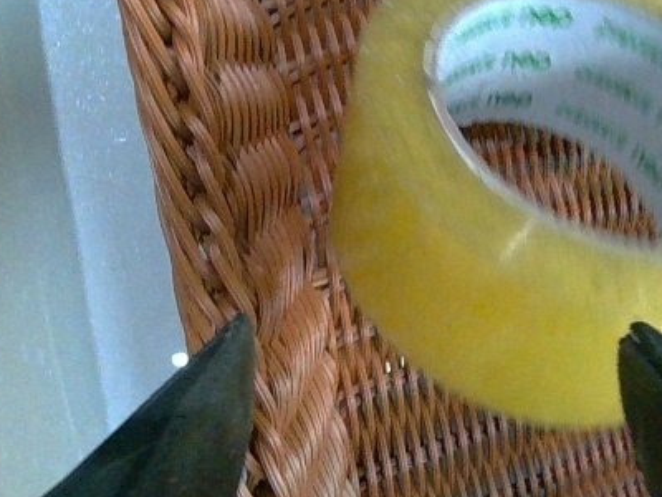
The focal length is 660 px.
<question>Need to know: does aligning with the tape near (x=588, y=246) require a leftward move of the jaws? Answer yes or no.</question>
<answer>no</answer>
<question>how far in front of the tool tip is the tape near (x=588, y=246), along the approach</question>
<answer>Close to 0.022 meters.</answer>
